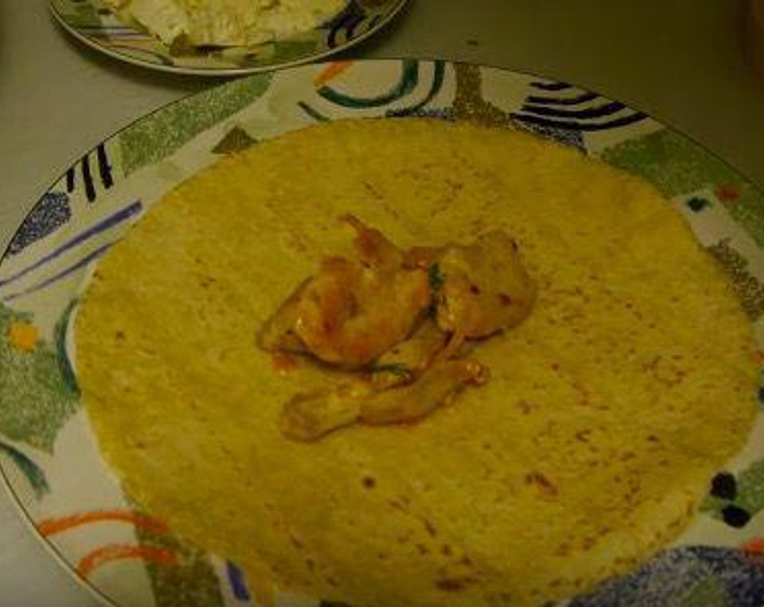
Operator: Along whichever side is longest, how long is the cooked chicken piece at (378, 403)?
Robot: approx. 0.068 meters
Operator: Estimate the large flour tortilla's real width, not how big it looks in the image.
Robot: approx. 0.220 meters
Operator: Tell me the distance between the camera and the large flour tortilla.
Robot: approx. 0.490 meters
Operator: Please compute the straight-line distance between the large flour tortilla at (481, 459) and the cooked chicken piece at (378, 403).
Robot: approx. 0.037 meters
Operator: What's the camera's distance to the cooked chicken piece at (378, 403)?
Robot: approx. 0.492 meters
